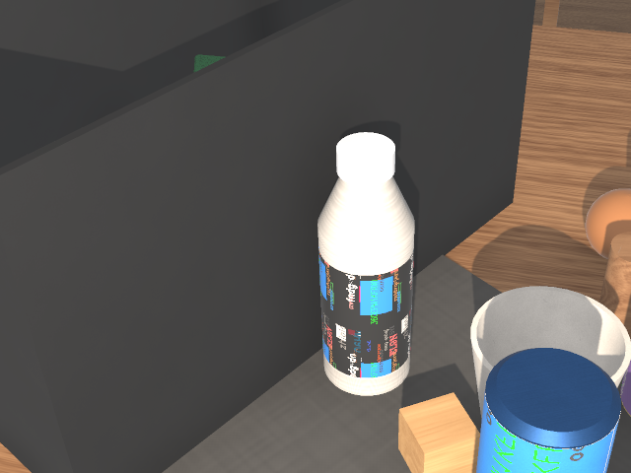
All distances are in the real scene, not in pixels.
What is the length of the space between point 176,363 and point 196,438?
2.46 inches

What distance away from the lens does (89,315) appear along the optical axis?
428 mm

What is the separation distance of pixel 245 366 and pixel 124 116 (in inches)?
7.49

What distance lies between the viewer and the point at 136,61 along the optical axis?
28.34 inches

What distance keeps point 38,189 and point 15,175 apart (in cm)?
1.3

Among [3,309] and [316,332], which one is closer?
[3,309]

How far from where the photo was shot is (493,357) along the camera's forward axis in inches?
20.51

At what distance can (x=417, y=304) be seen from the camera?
24.30 inches

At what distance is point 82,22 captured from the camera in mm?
669

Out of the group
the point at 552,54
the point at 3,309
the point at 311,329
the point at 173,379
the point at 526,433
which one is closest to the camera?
the point at 526,433

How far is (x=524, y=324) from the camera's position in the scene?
0.522 meters

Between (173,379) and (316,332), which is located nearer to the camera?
(173,379)

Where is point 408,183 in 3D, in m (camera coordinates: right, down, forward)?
(0.057, -0.032, 0.584)

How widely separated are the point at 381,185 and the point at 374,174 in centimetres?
1.1

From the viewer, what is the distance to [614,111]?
2.619ft

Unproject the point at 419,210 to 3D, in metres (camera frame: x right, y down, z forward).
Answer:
(0.066, -0.017, 0.607)

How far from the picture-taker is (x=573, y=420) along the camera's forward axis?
0.365 m
